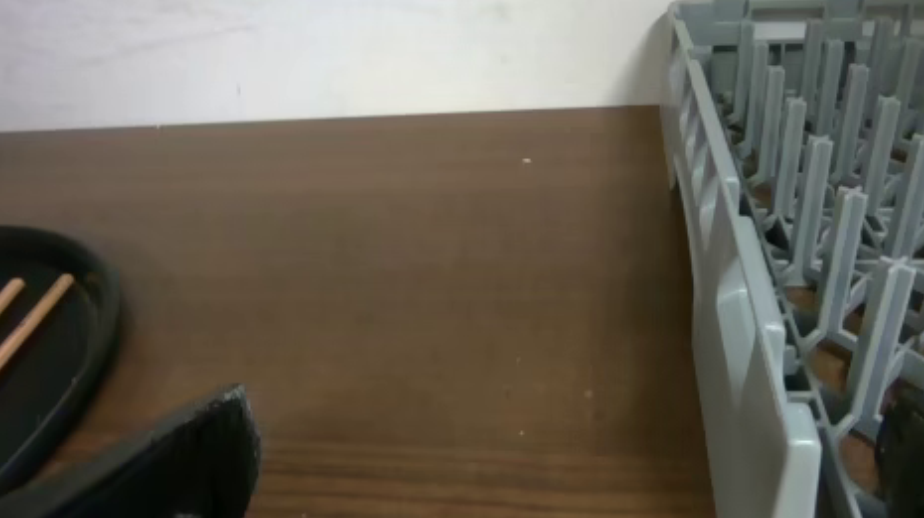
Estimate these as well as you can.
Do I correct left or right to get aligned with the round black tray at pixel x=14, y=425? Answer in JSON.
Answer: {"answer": "left"}
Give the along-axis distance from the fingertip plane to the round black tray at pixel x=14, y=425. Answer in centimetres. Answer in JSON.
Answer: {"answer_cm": 16.0}
